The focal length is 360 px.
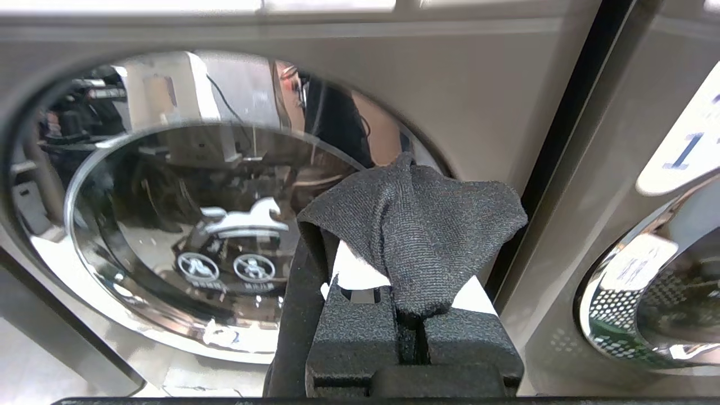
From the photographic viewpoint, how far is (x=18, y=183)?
36.9 centimetres

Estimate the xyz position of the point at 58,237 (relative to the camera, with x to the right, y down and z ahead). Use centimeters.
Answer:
(-35.1, 4.0, 42.3)

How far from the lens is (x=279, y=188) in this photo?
393 mm

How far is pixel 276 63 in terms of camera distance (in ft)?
0.923

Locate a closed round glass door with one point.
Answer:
(213, 225)

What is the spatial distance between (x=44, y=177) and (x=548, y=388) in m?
0.867

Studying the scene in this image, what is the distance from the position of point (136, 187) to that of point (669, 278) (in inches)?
25.28

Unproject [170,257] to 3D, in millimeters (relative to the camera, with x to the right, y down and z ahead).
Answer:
(-244, 70, 469)

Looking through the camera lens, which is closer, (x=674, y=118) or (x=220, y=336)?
(x=674, y=118)

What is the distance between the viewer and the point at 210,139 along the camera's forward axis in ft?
1.124

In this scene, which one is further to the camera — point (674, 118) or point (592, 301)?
point (592, 301)

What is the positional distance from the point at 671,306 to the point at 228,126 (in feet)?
2.020

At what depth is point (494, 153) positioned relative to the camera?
36.2 cm

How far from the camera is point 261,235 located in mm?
444

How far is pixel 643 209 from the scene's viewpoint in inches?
15.14

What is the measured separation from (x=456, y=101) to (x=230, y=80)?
0.617 ft

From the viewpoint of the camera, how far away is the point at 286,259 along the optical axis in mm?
473

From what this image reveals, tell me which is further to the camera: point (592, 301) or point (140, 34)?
point (592, 301)
